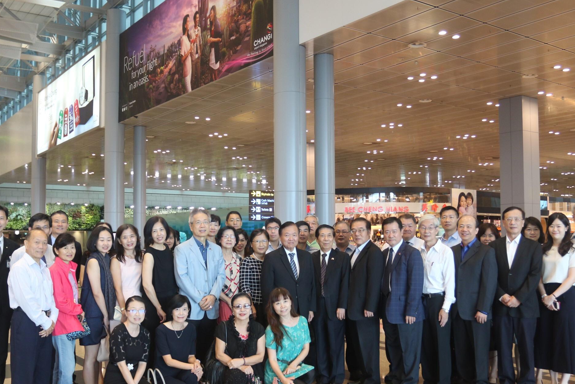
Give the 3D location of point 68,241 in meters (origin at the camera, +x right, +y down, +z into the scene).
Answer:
(-1.70, 0.38, 4.35)

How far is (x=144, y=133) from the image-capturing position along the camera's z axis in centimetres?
1698

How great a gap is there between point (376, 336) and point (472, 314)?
2.71ft

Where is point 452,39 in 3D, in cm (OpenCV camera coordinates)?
(277, -256, 950)

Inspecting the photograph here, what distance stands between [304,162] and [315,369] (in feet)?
16.0

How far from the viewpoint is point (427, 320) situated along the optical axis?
4.90 m

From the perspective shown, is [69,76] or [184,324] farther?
[69,76]

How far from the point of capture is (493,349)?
499cm

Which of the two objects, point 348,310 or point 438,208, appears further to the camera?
point 438,208

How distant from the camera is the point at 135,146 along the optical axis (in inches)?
670

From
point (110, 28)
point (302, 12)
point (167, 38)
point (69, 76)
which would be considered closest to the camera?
point (302, 12)

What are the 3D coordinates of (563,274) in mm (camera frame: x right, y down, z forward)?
(2295, 688, 4637)

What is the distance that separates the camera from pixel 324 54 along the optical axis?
9893mm

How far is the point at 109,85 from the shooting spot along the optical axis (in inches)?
632

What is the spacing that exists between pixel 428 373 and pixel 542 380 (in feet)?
3.86

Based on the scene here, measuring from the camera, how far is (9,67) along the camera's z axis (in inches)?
989

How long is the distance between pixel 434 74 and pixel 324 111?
3391 millimetres

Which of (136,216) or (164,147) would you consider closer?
(136,216)

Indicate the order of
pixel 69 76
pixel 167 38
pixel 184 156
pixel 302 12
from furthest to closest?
pixel 184 156, pixel 69 76, pixel 167 38, pixel 302 12

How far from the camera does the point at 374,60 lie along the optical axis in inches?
420

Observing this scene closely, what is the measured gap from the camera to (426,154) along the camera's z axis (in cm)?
2408

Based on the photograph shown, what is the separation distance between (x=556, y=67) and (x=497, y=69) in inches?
43.6

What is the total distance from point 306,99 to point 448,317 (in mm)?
6530
